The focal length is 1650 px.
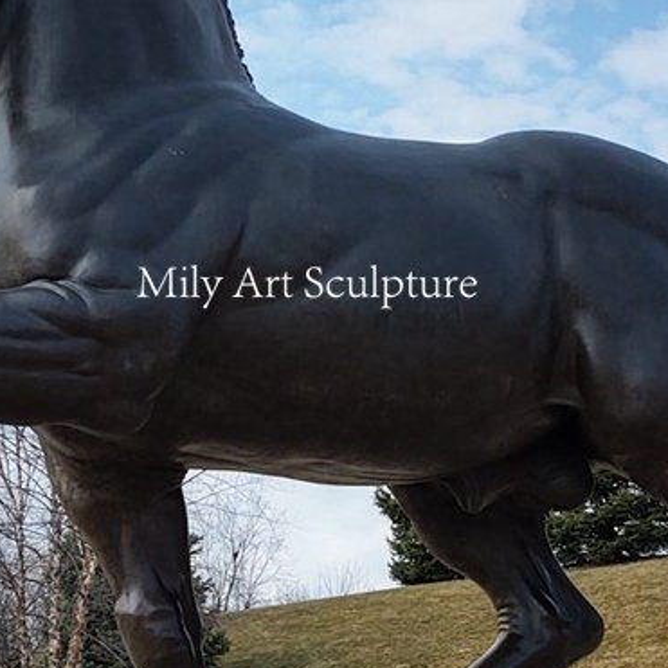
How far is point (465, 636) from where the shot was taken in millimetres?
31245

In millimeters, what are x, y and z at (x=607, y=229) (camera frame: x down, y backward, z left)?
(-333, -5253, -871)

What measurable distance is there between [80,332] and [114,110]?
0.77 m

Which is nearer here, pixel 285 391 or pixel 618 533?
pixel 285 391

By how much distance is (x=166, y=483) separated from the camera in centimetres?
522

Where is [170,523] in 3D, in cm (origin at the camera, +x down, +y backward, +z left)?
(60, -526, 52)

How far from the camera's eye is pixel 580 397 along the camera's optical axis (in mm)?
5204

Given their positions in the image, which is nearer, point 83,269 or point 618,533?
point 83,269

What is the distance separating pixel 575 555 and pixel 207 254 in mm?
37818

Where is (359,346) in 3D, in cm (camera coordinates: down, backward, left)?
(4, -484, -7)

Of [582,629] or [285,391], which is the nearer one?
[285,391]

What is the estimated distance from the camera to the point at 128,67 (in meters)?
4.95

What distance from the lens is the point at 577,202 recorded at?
527 centimetres

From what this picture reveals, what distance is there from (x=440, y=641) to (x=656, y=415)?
27.1 meters

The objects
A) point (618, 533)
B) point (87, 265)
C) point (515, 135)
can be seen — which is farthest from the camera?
point (618, 533)

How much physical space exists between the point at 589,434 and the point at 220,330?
131 centimetres

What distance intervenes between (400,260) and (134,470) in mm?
1068

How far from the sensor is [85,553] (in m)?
21.7

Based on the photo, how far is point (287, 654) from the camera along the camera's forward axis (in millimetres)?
33150

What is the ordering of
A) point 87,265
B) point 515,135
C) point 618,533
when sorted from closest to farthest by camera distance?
point 87,265, point 515,135, point 618,533

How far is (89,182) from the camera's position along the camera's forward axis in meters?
4.64

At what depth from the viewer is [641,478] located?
523cm

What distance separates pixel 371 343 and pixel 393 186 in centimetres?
50
